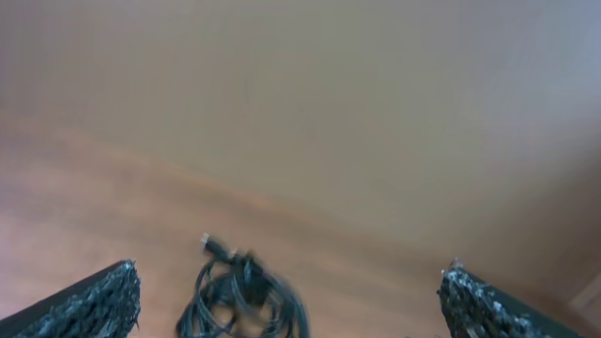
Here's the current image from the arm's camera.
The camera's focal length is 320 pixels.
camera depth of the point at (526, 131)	27 inches
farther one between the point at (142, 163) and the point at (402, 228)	the point at (402, 228)
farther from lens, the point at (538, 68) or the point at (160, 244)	the point at (538, 68)
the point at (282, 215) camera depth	24 inches
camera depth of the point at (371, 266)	23 inches
